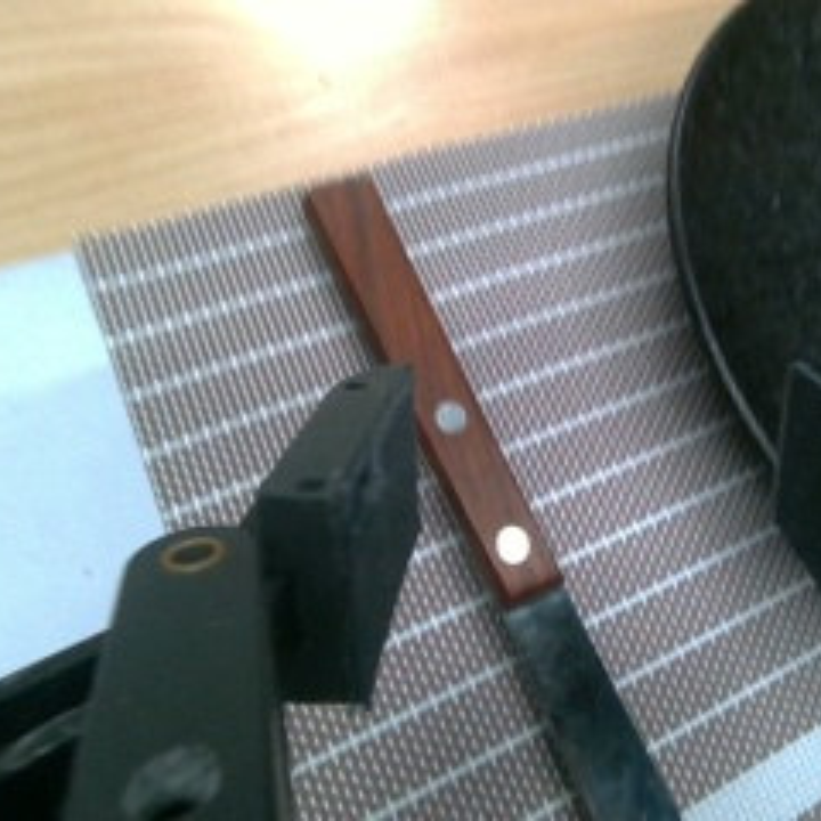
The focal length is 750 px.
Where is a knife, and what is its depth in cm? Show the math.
Location: (460, 446)
Edge pixels: (458, 520), (517, 492)
Span in pixels = √((517 − 458)² + (520 − 492)²) = 65 px
Real span ≈ 1.2 cm
Depth = focal length × real span / span in pixels = 750 × 1.2 / 65 = 13.8 cm
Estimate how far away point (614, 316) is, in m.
0.173
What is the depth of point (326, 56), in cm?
21.3
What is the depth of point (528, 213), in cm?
17.9
